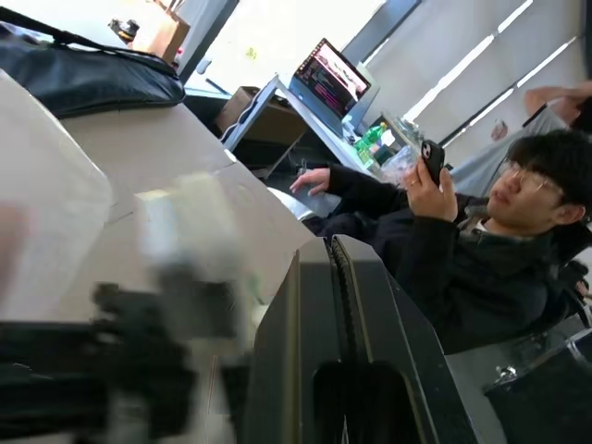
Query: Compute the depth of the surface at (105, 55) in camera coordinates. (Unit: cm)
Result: 52.2
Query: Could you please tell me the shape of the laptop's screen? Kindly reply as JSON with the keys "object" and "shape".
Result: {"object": "laptop screen", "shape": "rectangular"}
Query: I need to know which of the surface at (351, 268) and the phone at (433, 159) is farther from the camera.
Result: phone at (433, 159)
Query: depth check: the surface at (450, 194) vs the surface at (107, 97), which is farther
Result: surface at (450, 194)
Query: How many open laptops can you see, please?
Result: There is one open laptop.
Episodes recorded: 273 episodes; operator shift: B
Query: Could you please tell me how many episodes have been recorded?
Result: 273 episodes
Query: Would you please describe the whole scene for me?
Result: The tilted view shows an indoor workspace where a seated person with dark hair, glasses and dark clothing holds up a small black device. Behind them are an open laptop and a green bottle on a table, and a dark bag lies on another surface. Dark gripper jaws fill the bottom of the view, with something blurred to their left.
